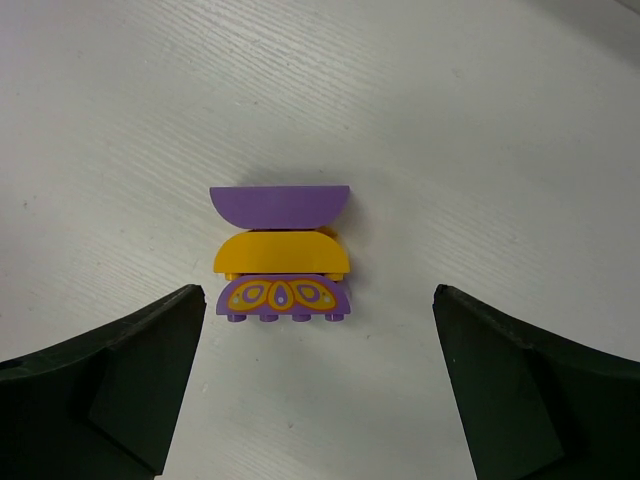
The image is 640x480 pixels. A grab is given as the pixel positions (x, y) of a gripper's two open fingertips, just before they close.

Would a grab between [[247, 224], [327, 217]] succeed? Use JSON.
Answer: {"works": false, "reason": "too_narrow"}

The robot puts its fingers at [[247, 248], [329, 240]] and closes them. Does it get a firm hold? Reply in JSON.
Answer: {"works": false, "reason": "too_narrow"}

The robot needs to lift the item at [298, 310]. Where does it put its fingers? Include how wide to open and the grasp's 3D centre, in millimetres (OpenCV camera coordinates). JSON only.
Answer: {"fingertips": [[208, 248], [371, 249]], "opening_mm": 85, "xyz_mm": [-15, 6, 204]}

